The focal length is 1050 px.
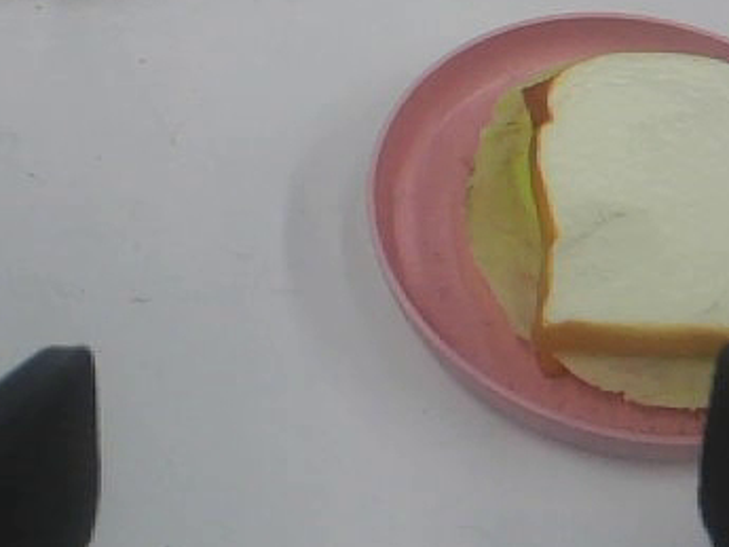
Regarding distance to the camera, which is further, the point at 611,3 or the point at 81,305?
the point at 611,3

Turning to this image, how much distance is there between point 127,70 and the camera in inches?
19.18

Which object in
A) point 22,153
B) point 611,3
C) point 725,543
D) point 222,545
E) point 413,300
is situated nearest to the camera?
point 725,543

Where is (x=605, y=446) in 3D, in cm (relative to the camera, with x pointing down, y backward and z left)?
(5.8, -36.7, -8.2)

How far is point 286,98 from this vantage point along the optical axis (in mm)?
478

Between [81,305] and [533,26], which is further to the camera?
[533,26]

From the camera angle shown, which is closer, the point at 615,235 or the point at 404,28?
the point at 615,235

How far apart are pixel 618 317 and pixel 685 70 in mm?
124

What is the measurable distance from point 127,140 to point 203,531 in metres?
0.18

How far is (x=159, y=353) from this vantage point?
0.41 m

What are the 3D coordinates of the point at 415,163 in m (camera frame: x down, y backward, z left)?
(-0.046, -0.440, -0.021)

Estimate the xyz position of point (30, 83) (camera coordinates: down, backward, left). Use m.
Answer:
(-0.087, -0.483, 0.152)

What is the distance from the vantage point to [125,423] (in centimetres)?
39.1

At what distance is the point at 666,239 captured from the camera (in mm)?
374

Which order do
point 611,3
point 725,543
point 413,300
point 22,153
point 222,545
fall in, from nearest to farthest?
point 725,543 < point 222,545 < point 413,300 < point 22,153 < point 611,3

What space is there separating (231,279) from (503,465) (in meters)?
0.13

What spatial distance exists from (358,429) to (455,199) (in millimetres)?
106

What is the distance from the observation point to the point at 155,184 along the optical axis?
0.45m

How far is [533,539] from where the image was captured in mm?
366

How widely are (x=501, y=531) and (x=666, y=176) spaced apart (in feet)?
0.46

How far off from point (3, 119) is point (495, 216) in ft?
0.73

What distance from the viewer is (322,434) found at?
1.271ft

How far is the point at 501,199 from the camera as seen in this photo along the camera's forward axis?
416 mm
